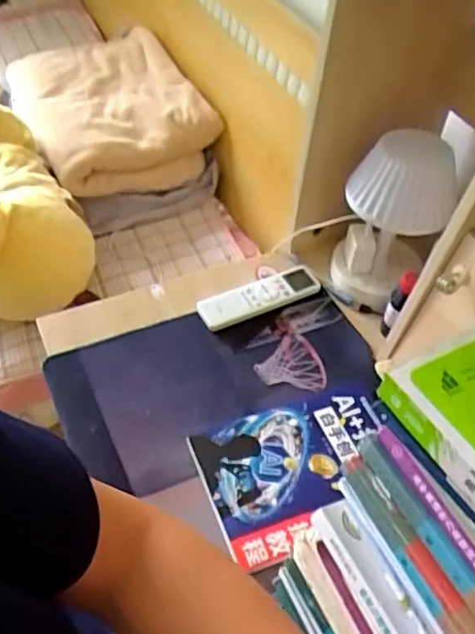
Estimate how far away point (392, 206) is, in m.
0.72
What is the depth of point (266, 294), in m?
0.81
